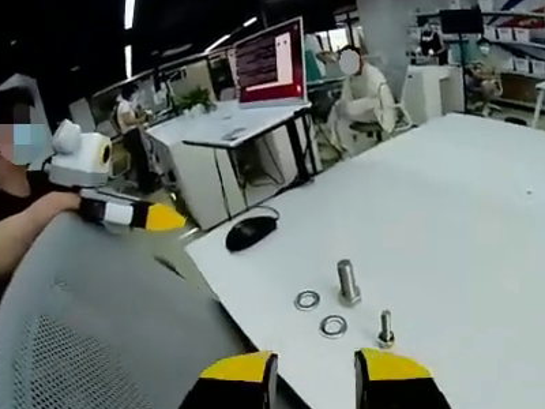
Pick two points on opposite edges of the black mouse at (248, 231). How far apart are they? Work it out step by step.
Actual size ≈ 10.7 cm
Opposite edges: (226, 246), (270, 217)
Apparent size = √((270 - 226)² + (246 - 217)²) = 53 px
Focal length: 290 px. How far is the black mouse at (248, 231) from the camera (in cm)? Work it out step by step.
Distance from the camera = focal length · actual size / apparent size = 290 · 10.7 / 53 = 58.5 cm
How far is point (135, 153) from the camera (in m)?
3.23
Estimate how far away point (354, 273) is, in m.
0.43
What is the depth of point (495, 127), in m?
0.86
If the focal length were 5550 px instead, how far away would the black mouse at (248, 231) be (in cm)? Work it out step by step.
Distance from the camera = focal length · actual size / apparent size = 5550 · 10.7 / 53 = 1120.5 cm
